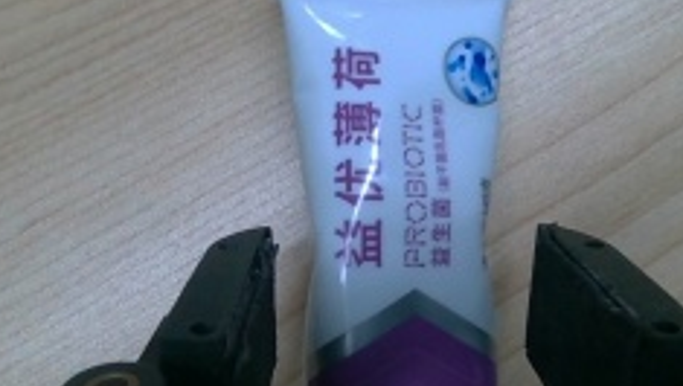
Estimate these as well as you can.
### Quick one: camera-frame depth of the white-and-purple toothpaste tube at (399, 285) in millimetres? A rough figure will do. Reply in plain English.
The white-and-purple toothpaste tube at (399, 285) appears at a camera distance of 106 millimetres.

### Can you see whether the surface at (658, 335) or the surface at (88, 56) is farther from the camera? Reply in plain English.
In terms of distance to the camera, between the surface at (658, 335) and the surface at (88, 56) the larger belongs to the surface at (88, 56).

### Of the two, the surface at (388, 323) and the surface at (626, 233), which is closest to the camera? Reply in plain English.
The nearer to the camera, of the surface at (388, 323) and the surface at (626, 233), is the surface at (388, 323).

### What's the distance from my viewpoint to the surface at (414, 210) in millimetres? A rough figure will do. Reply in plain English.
The camera sees the surface at (414, 210) at a depth of 108 millimetres.

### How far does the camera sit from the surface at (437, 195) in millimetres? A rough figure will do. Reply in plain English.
Relative to the camera, the surface at (437, 195) sits at a depth of 109 millimetres.

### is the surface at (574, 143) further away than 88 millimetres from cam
Yes.

